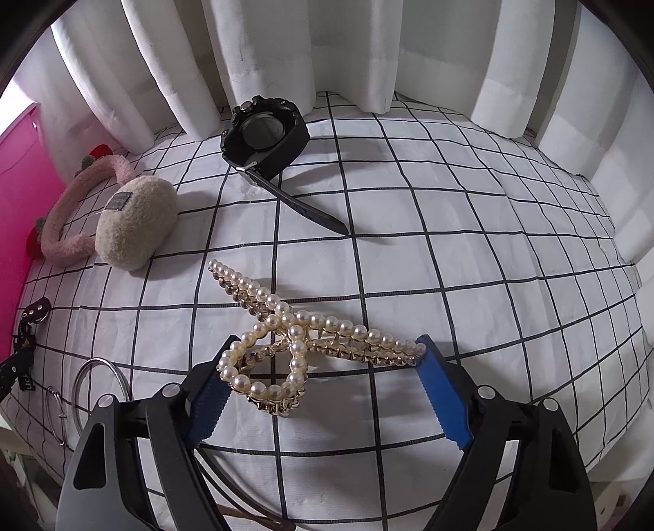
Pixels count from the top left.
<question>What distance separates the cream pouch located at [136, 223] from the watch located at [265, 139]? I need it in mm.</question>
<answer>Around 126 millimetres, point to point.</answer>
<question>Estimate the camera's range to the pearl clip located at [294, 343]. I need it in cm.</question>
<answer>Looks like 9.1 centimetres.</answer>
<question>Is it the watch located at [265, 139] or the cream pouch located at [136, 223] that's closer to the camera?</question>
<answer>Pretty sure it's the cream pouch.</answer>
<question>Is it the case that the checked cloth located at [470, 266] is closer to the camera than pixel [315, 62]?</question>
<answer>yes</answer>
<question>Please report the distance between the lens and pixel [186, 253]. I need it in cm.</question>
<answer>15.6 centimetres.</answer>
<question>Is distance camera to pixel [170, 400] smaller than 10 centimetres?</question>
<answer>yes</answer>
